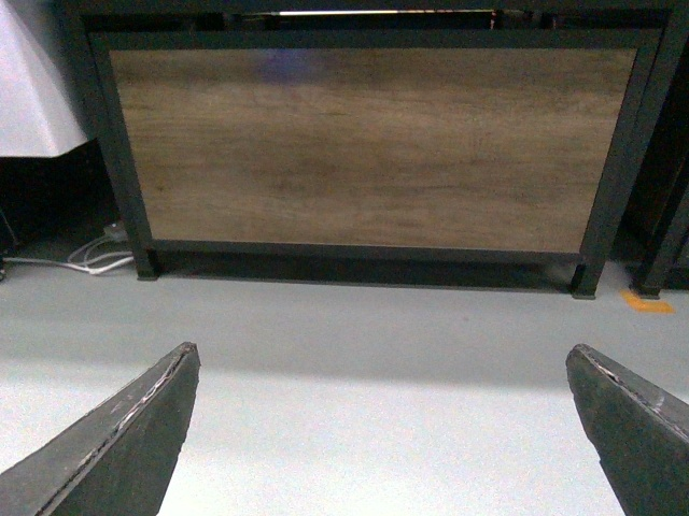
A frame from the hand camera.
**Is pixel column 107, row 153 more than 500 mm from where the picture was taken? Return JSON.**
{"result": true}

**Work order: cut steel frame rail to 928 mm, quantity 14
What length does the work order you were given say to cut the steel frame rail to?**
The work order says to cut the steel frame rail to 928 mm.

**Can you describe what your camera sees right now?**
I see a brown panel set in a black frame standing on a pale grey floor, with a white cable at the left and my two dark gripper fingers at the lower corners.

**Need depth of the wood panel at column 366, row 145 from the camera. [mm] A rough figure will do. Return JSON.**
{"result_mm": 840}

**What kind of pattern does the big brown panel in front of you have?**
A wood-grain pattern

**Using depth, how far is pixel column 197, row 75 from the wood panel at column 366, row 145? [mm] A rough figure will do. Return JSON.**
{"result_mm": 343}

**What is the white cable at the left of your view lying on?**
The white cable is lying on the floor.

